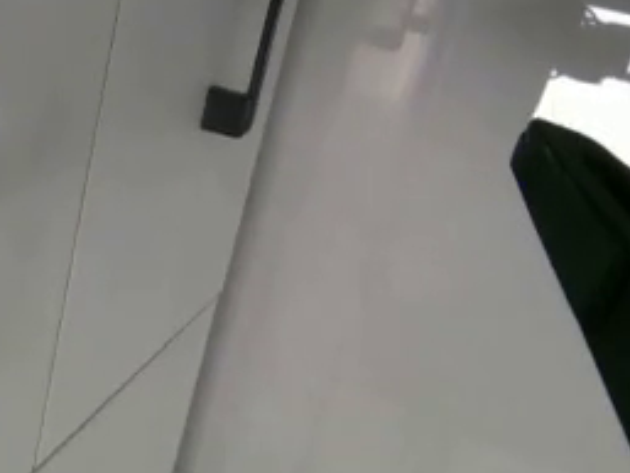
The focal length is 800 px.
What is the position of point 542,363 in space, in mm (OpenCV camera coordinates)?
(149, 86, 582)

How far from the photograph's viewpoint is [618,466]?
0.586m

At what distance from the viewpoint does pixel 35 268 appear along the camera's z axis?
24.4 cm

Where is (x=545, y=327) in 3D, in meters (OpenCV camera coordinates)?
(0.149, 0.060, 0.575)

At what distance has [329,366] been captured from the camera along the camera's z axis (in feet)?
2.061

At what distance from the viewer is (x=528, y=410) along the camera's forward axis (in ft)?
1.947

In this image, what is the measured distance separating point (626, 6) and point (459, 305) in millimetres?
217

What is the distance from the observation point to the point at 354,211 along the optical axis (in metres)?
0.589

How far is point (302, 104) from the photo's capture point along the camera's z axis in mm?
571

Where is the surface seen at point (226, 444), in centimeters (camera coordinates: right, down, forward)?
(-7.5, 17.3, 67.0)

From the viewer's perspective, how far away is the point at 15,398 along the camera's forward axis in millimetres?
260

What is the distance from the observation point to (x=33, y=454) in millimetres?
289

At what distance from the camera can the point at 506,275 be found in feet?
1.877

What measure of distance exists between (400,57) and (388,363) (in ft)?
0.730
